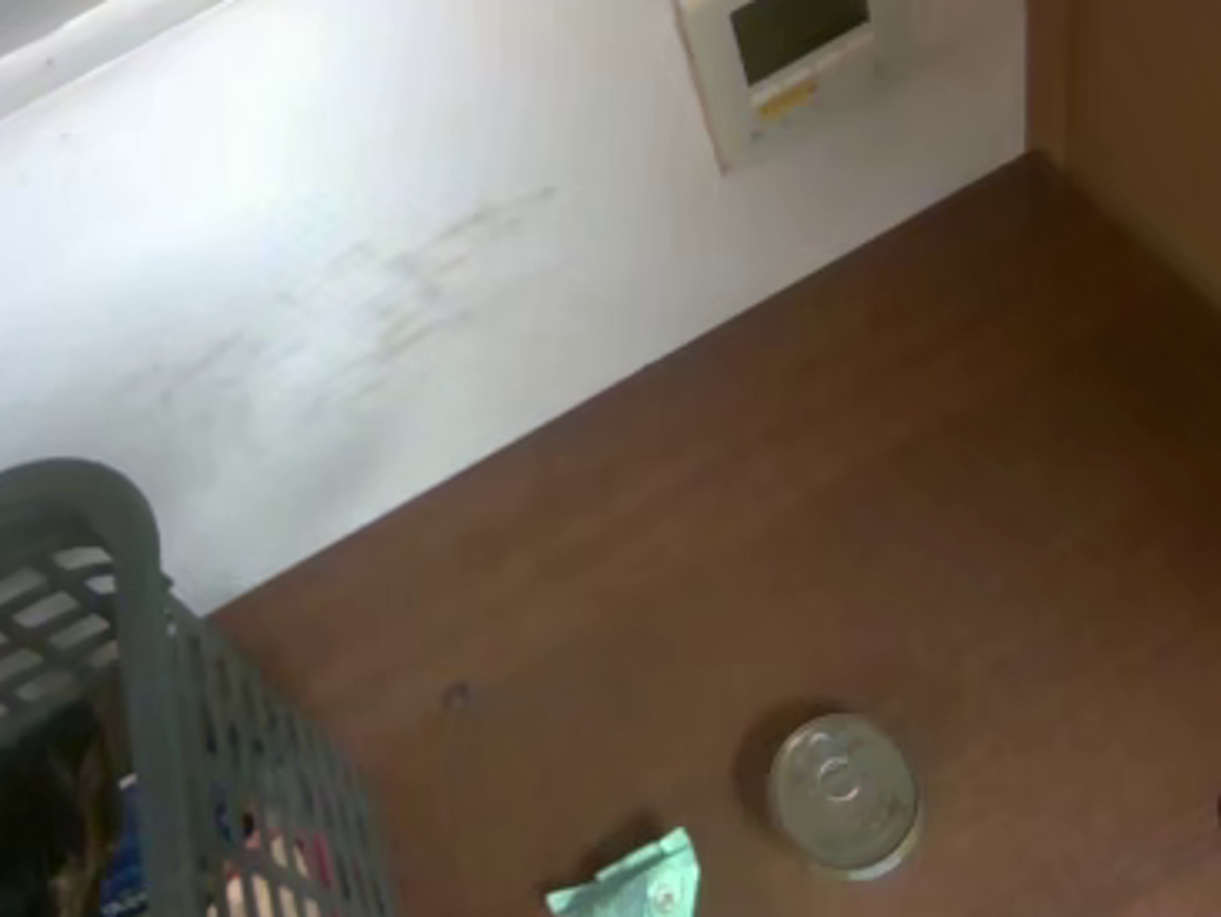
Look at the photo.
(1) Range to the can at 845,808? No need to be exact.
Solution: 53 cm.
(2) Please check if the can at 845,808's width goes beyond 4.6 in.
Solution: No.
